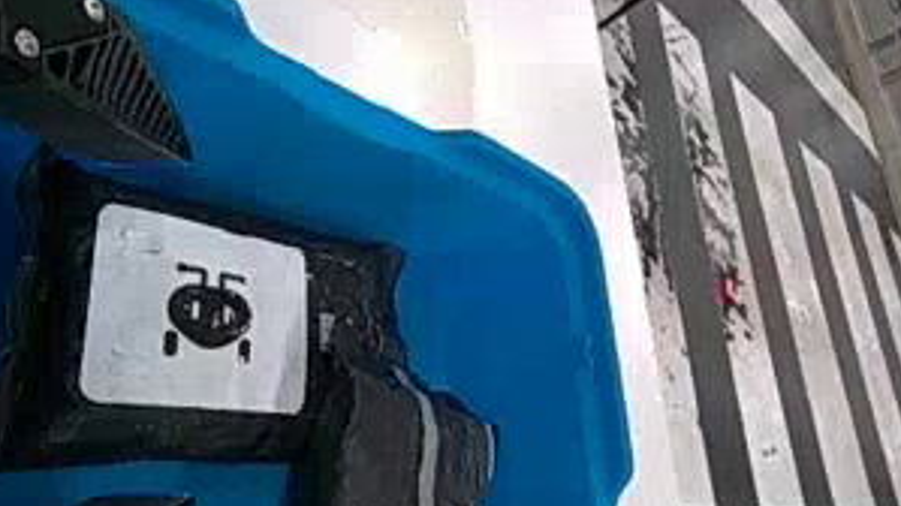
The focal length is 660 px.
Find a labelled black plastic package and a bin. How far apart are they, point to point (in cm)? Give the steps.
Labelled black plastic package: pixel (185, 299), depth ≈ 18.1 cm
Bin: pixel (317, 161), depth ≈ 21.7 cm
Offset in the image plane ≈ 5.7 cm
Depth offset = 21.7 − 18.1 = 3.6 cm
Straight-line distance = √(offset in the image plane² + depth offset²) = √(5.7² + 3.6²) = 6.7 cm
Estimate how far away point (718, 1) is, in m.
3.592
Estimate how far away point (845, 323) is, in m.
3.458
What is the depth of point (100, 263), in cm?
16.6
